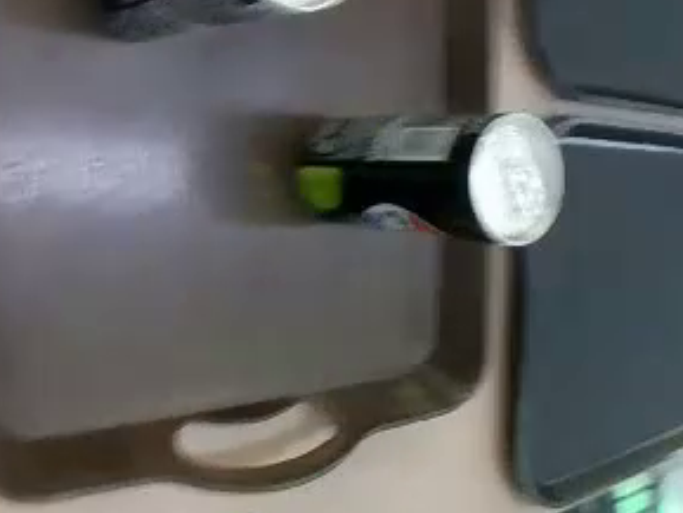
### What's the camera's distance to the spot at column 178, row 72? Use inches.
14.0

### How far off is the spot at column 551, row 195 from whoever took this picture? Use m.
0.337

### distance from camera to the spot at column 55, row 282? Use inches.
13.1

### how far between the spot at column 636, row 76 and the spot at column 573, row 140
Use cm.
9.6

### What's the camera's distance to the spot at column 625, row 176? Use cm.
58.7

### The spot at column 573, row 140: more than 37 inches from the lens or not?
nope

